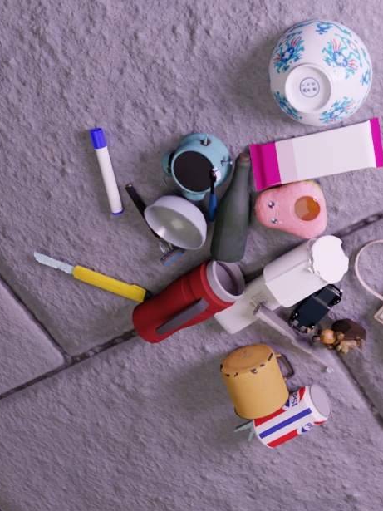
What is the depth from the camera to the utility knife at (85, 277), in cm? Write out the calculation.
Edge pixels: (33, 256), (148, 296)
Physical span across the view ≈ 21.4 cm
Apparent span = sqrt((148 - 33)^2 + (296 - 256)^2) = 122 px
Focal length ≈ 760 px
Distance from the camera = focal length * physical span / apparent span = 760 * 21.4 / 122 = 133.3 cm
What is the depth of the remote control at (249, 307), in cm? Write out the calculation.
Edge pixels: (218, 323), (270, 290)
Physical span across the view ≈ 10.2 cm
Apparent span = sqrt((270 - 218)^2 + (323 - 290)^2) = 62 px
Distance from the camera = focal length * physical span / apparent span = 760 * 10.2 / 62 = 125.0 cm
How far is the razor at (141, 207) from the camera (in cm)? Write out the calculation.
Edge pixels: (125, 186), (179, 256)
Physical span across the view ≈ 14.6 cm
Apparent span = sqrt((179 - 125)^2 + (256 - 186)^2) = 88 px
Distance from the camera = focal length * physical span / apparent span = 760 * 14.6 / 88 = 126.1 cm
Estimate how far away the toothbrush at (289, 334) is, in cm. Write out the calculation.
Edge pixels: (257, 309), (333, 370)
Physical span across the view ≈ 16.4 cm
Apparent span = sqrt((333 - 257)^2 + (370 - 309)^2) = 97 px
Distance from the camera = focal length * physical span / apparent span = 760 * 16.4 / 97 = 128.5 cm
